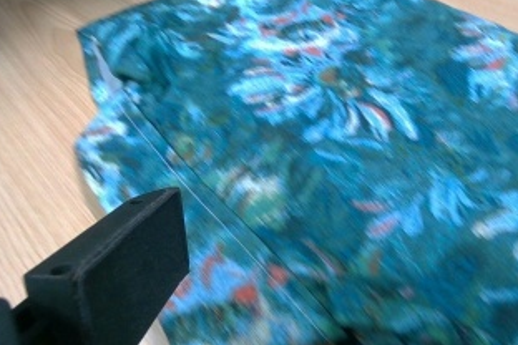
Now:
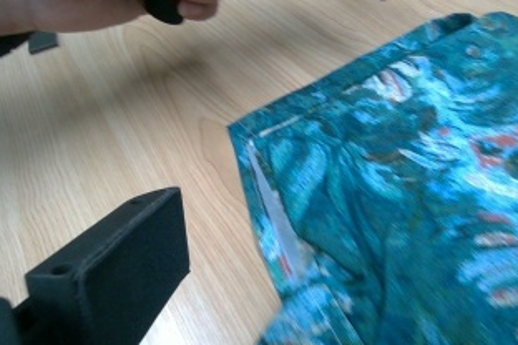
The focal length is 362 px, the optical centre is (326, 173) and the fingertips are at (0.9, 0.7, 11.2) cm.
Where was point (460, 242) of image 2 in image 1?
[234, 76]
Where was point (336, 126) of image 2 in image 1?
[155, 17]
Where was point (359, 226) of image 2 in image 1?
[161, 69]
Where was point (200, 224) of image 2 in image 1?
[48, 92]
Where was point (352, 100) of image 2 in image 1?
[175, 3]
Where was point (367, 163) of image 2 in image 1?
[182, 42]
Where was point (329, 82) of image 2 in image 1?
out of view
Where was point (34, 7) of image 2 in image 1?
out of view
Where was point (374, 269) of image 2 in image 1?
[162, 84]
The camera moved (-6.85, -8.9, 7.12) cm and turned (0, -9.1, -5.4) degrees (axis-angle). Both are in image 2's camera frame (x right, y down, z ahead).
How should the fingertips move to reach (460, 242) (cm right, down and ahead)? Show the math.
In image 1: (234, 76)
Lens distortion: small
With the camera's turn undone = (234, 76) rotated by (0, 9.1, 5.4) degrees = (302, 73)
Parallax in y = 73 − 242 = -169 px
Pixels from centre = 73 − 173 = -100 px
Depth = (focal length × move down − pixels from centre × move ahead) ÷ parallax = (362 × (-8.9) − (-100) × 7.12) ÷ (-169) = (-3221.8 − (-712)) ÷ (-169) = -2509.8 ÷ (-169) = 14.9 cm
Right of the camera = (x − centre x) × depth ÷ focal length = (460 − 326) × 14.9 ÷ 362 = 5.5 cm
Down from the camera = (y − centre y) × depth ÷ focal length = (242 − 173) × 14.9 ÷ 362 = 2.8 cm
Offset = (right, down, depth) − fingertips = (5.5, 2.8, 14.9) − (0.9, 0.7, 11.2) = (4.6, 2.1, 3.7) cm
Is that point where the fingertips would close? no
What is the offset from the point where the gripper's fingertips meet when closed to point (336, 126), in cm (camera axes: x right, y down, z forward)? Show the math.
In image 1: (155, 17)
Lens distortion: small
With the camera's turn undone = (155, 17) rotated by (0, 9.1, 5.4) degrees = (235, 14)
Parallax in y = 14 − 126 = -112 px
Pixels from centre = 14 − 173 = -159 px
Depth = (focal length × move down − pixels from centre × move ahead) ÷ parallax = (362 × (-8.9) − (-159) × 7.12) ÷ (-112) = (-3221.8 − (-1132.08)) ÷ (-112) = -2089.72 ÷ (-112) = 18.7 cm
Right of the camera = (x − centre x) × depth ÷ focal length = (336 − 326) × 18.7 ÷ 362 = 0.5 cm
Down from the camera = (y − centre y) × depth ÷ focal length = (126 − 173) × 18.7 ÷ 362 = -2.4 cm
Offset = (right, down, depth) − fingertips = (0.5, -2.4, 18.7) − (0.9, 0.7, 11.2) = (-0.4, -3.1, 7.5) cm
Is that point where the fingertips would close? no
